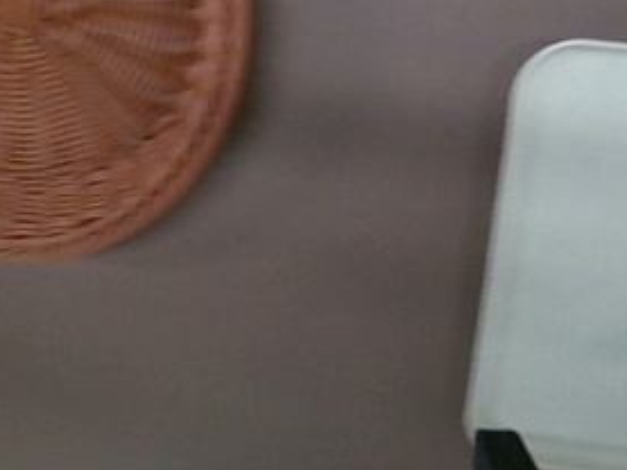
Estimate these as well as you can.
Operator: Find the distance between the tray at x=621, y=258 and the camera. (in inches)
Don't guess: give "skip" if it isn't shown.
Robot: 20.4 in
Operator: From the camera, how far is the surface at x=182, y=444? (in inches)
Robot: 23.8 in
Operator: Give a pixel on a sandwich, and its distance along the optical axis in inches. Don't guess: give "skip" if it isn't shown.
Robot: skip
